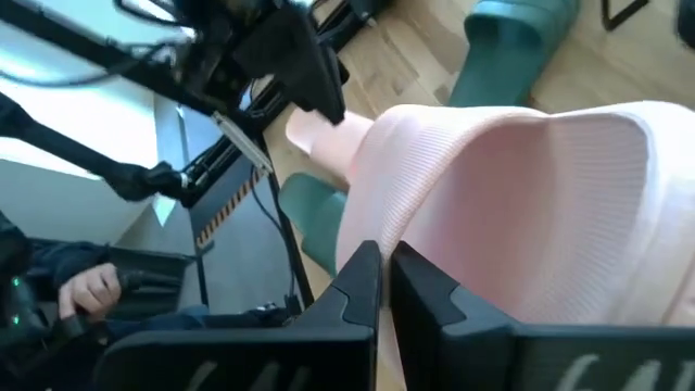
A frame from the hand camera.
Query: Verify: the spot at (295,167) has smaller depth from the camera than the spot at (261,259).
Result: Yes
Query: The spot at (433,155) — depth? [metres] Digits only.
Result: 0.100
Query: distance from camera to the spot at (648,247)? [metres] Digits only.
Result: 0.104
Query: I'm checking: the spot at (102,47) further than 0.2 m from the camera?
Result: Yes
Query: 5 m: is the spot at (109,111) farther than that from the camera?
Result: No
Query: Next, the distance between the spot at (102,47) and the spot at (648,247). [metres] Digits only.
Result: 0.665
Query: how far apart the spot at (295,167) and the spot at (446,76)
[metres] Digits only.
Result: 0.306
